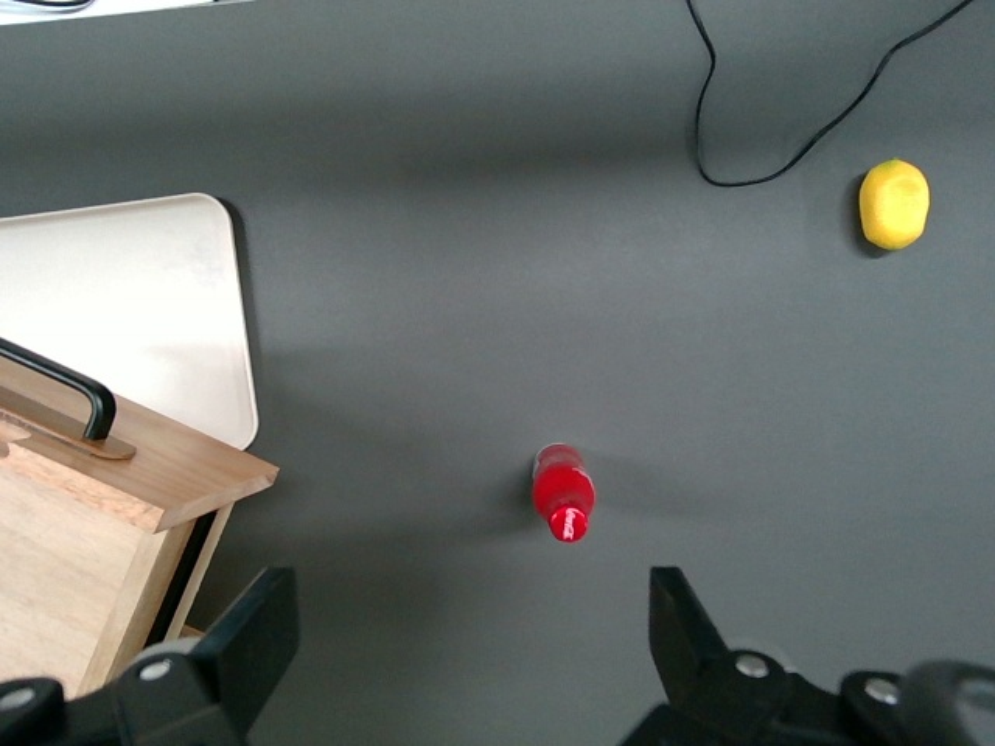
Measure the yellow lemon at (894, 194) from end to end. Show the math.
Physical size: about 8.3 cm
Edges: (894, 159), (894, 249)
Apparent size = 249 - 159 = 90 px
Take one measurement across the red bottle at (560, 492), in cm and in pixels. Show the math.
Physical size: about 5.0 cm
Edges: (532, 492), (594, 492)
Apparent size = 594 - 532 = 62 px
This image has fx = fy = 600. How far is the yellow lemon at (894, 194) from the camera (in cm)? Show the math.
Depth = focal length * physical size / apparent size = 600 * 8.3 / 90 = 55.3 cm
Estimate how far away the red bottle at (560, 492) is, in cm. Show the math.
Depth = focal length * physical size / apparent size = 600 * 5.0 / 62 = 48.4 cm
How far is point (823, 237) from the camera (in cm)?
58.9
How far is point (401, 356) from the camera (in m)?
0.610
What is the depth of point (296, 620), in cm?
14.5
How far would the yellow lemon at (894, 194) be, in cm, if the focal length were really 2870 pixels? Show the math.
Depth = focal length * physical size / apparent size = 2870 * 8.3 / 90 = 264.7 cm
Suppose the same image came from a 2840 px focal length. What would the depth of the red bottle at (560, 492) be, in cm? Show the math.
Depth = focal length * physical size / apparent size = 2840 * 5.0 / 62 = 229.0 cm
